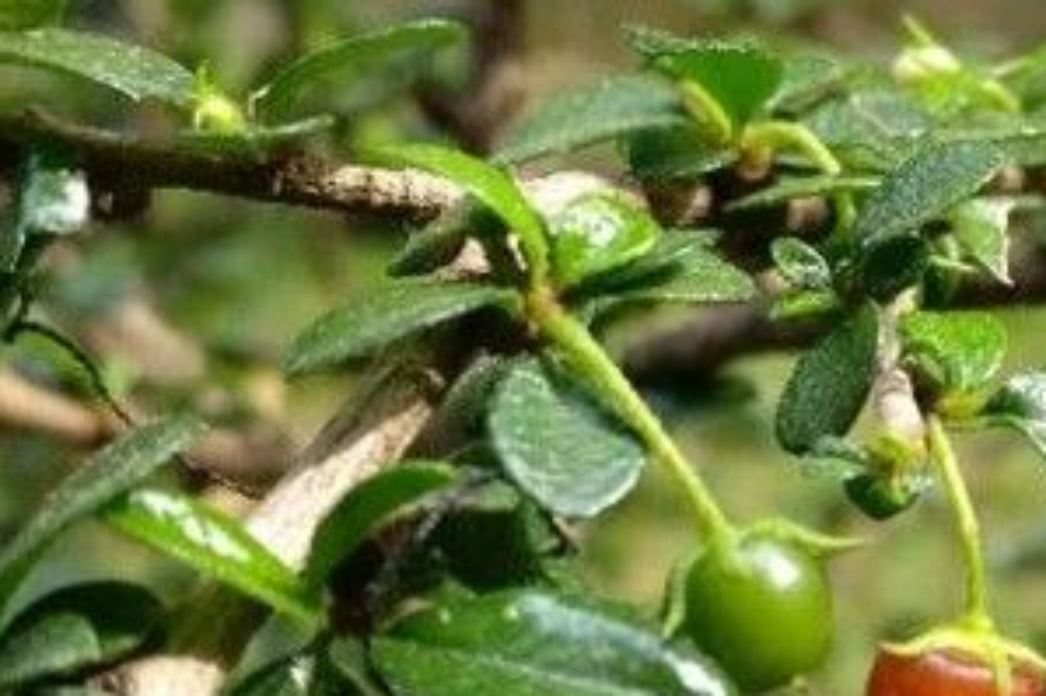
How wide is the berry stem at (627, 407), so I know how far to open the claw, in centimetres? Tell me briefly.
=> The berry stem at (627, 407): about 0.1 centimeters.
depth of the unripe green fruit at (760, 610)
Use centimetres. Tell me briefly.
=> Looks like 13.7 centimeters.
Compute the real length of the berry stem at (627, 407). Use centimetres. Tell me briefly.
=> around 1.1 centimeters
Could you estimate how far the berry stem at (627, 407) is from the camera, in centimetres? Answer in a sentence.
=> I'd estimate 13.7 centimeters.
Find the real distance, not the image one, between the unripe green fruit at (760, 610) and the green leaf at (561, 683). Use centimetres. Tell me briefly.
=> Around 0.9 centimeters, point to point.
